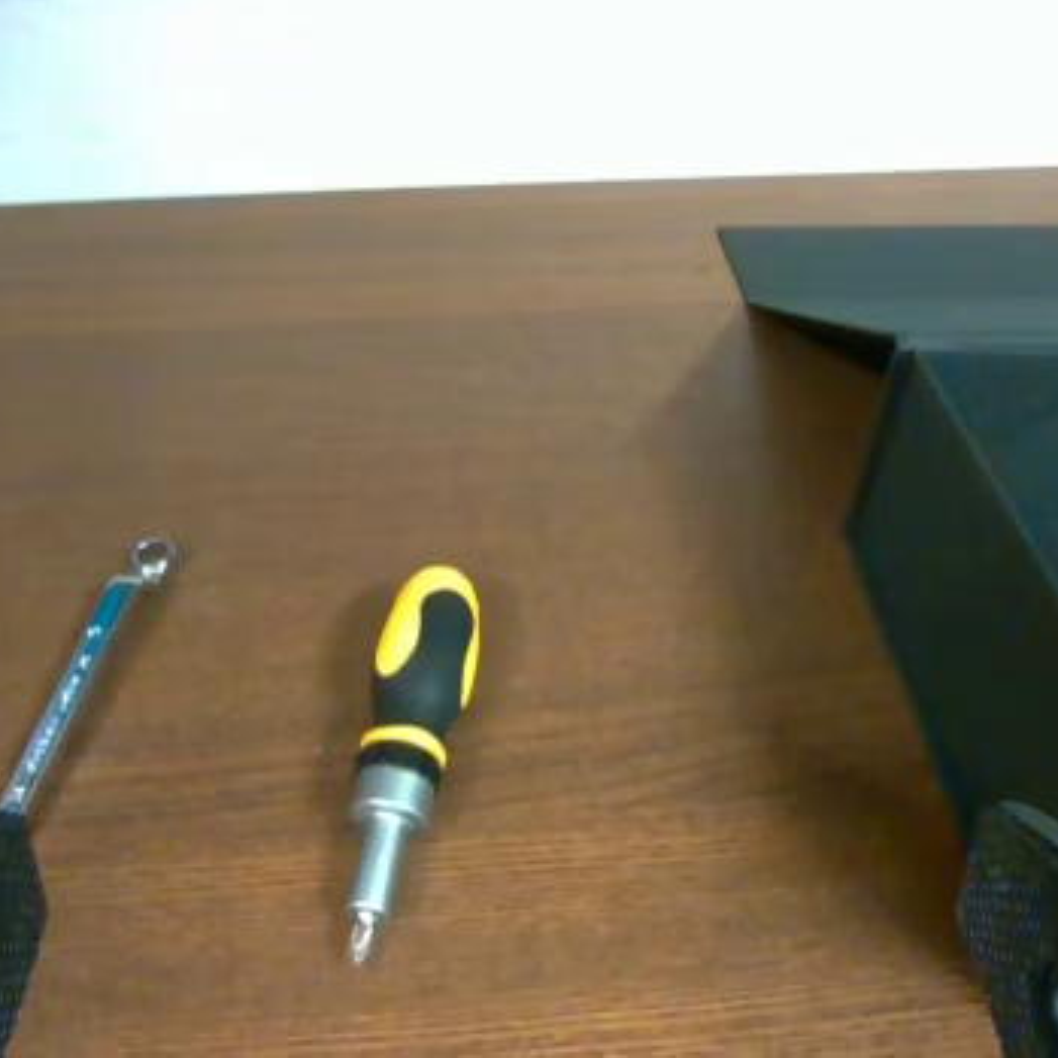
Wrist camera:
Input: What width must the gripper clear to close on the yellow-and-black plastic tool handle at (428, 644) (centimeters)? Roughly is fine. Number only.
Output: 3
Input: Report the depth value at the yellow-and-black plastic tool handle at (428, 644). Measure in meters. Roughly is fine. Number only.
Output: 0.29
